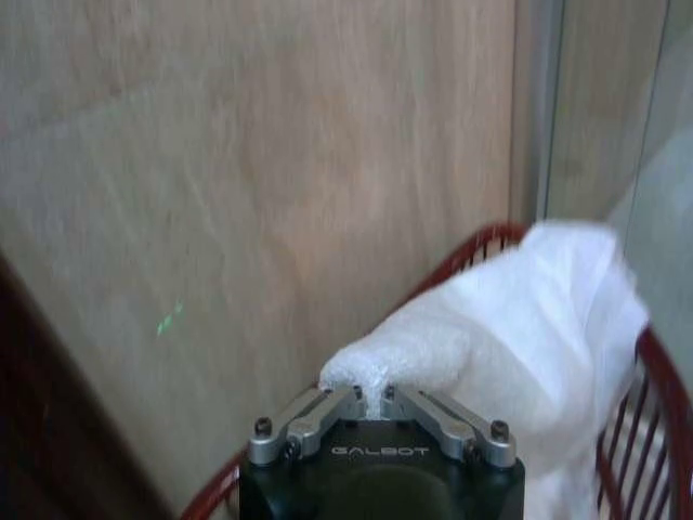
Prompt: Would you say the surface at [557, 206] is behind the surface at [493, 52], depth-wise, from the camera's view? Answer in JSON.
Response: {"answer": true}

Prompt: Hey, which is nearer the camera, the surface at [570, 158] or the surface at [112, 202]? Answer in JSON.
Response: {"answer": "surface at [112, 202]"}

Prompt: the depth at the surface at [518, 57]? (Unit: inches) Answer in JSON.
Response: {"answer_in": 15.4}

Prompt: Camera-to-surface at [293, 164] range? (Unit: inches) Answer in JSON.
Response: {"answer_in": 10.4}

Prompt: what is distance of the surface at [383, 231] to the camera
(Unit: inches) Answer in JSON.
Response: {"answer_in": 13.3}

